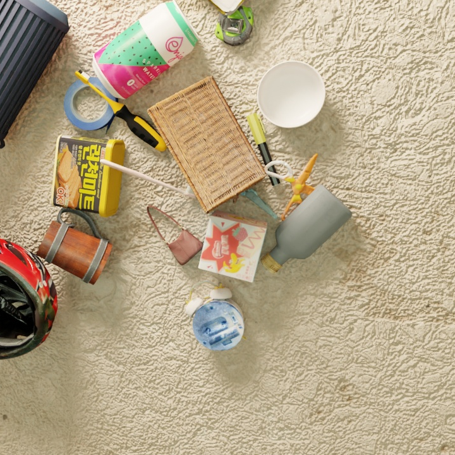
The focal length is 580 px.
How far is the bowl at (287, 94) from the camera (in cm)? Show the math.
Edge pixels: (256, 94), (325, 94)
Physical size ≈ 11.0 cm
Size in pixels = 325 − 256 = 69 px
Distance from the camera = focal length × physical size ÷ size in pixels = 580 × 11.0 ÷ 69 = 92.5 cm
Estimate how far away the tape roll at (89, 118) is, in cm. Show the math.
Edge pixels: (89, 77), (89, 130)
Physical size ≈ 9.3 cm
Size in pixels = 130 − 77 = 53 px
Distance from the camera = focal length × physical size ÷ size in pixels = 580 × 9.3 ÷ 53 = 101.8 cm
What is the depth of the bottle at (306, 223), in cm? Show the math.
Edge pixels: (336, 197), (266, 268)
Physical size ≈ 16.4 cm
Size in pixels = √((336 − 266)² + (268 − 197)²) = 100 px
Distance from the camera = focal length × physical size ÷ size in pixels = 580 × 16.4 ÷ 100 = 95.1 cm
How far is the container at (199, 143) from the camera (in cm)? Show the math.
Edge pixels: (178, 91), (237, 196)
Physical size ≈ 19.2 cm
Size in pixels = √((237 − 178)² + (196 − 91)²) = 120 px
Distance from the camera = focal length × physical size ÷ size in pixels = 580 × 19.2 ÷ 120 = 92.8 cm
